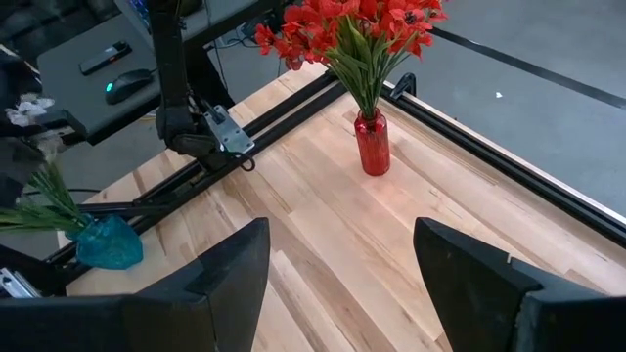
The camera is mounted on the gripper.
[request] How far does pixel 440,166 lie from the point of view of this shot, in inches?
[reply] 22.0 inches
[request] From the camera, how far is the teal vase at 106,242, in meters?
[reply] 0.520 meters
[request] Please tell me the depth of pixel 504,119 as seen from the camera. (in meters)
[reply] 1.659 meters
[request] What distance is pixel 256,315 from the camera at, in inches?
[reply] 3.4 inches
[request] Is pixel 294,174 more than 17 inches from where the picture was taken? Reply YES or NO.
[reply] YES
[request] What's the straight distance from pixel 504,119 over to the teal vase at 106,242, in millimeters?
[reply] 1796 millimeters
